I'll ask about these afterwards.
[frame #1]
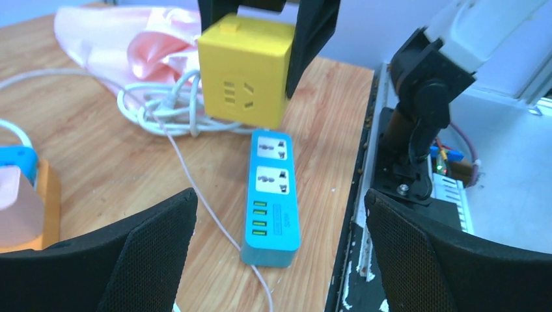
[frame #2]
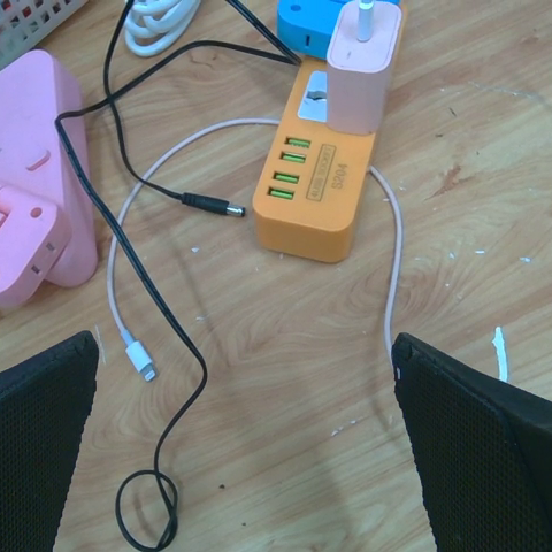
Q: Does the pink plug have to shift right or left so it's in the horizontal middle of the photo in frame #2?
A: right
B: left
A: B
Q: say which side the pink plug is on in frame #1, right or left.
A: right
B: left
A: B
